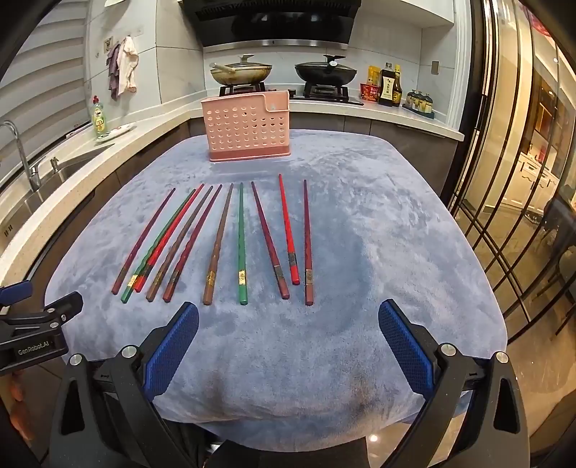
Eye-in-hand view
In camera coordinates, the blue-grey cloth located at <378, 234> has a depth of 27.5 centimeters.
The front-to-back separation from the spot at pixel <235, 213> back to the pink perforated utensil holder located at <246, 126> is 10.5 centimeters.
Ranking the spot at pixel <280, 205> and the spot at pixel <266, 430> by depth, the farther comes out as the spot at pixel <280, 205>.
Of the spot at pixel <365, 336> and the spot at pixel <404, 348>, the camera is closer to the spot at pixel <404, 348>.
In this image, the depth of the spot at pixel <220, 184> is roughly 37.5 centimeters.
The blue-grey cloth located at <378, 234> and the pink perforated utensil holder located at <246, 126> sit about 34.2 centimeters from each other.
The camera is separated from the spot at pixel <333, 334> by 18.2 centimeters.
